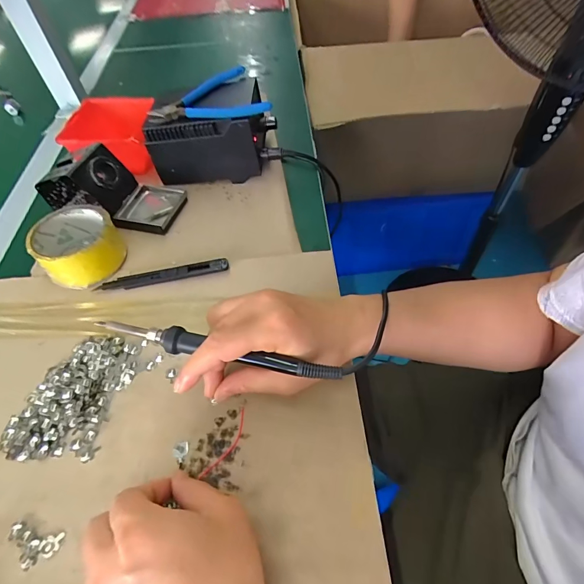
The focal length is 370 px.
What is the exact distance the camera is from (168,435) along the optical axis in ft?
1.012

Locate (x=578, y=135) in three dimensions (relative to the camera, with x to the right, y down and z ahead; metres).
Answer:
(1.060, -0.581, 1.358)

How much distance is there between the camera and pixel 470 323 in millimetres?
336

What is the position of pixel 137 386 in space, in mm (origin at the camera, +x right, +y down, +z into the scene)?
(-142, 87, 337)

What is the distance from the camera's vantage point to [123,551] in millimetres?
193

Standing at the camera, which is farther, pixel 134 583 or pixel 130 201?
pixel 130 201

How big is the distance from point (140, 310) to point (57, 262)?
0.097 meters

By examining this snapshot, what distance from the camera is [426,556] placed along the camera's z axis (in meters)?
0.362

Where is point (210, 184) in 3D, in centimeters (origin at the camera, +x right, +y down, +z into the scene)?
(-11.2, -14.7, 50.2)

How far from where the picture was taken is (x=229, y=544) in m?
0.210

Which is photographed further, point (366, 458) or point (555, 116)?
point (555, 116)

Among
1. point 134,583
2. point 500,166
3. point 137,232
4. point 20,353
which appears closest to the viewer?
point 134,583

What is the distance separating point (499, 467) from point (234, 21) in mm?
1039

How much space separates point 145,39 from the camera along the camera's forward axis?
987 mm

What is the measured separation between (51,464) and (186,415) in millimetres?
112

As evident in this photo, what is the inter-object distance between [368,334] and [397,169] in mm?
680

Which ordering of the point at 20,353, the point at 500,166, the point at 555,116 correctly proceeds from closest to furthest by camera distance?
the point at 20,353 → the point at 555,116 → the point at 500,166

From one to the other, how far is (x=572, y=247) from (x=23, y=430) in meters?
1.379

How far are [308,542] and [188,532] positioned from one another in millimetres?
99

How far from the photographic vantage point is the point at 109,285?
1.329 feet

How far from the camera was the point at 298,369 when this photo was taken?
27.4cm

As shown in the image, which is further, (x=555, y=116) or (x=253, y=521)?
(x=555, y=116)

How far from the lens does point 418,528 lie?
1.246 feet
